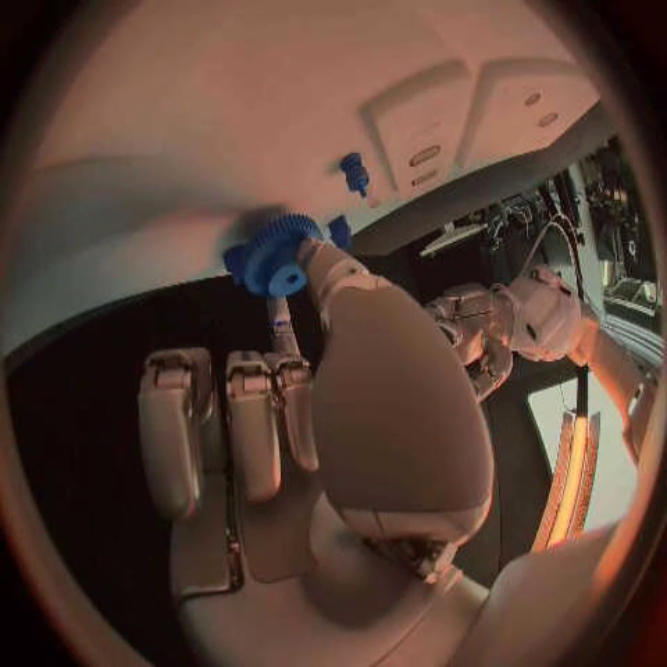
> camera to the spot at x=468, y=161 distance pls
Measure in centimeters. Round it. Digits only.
12
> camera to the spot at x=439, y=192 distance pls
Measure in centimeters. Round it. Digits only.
20
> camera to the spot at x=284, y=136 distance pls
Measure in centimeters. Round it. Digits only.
6
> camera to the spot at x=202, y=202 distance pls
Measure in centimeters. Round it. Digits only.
7
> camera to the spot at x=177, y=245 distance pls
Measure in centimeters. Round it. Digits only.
9
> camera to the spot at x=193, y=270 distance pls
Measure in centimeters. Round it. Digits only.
13
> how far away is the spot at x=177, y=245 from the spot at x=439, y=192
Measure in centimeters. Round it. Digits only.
29
